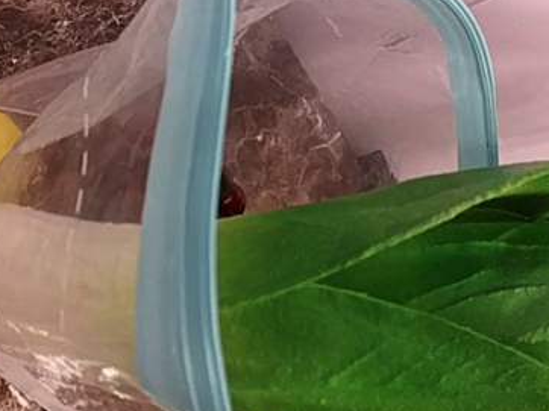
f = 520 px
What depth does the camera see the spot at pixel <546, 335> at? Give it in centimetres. 9.6 centimetres, roughly.
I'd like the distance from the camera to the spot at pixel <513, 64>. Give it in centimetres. Maybe 58.5 centimetres.
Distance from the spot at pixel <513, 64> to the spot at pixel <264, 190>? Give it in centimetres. 36.2 centimetres or so.
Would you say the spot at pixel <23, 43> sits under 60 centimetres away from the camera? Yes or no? yes
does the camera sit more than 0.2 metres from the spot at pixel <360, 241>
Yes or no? no
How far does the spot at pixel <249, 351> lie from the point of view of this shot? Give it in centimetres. 10.5 centimetres, roughly.
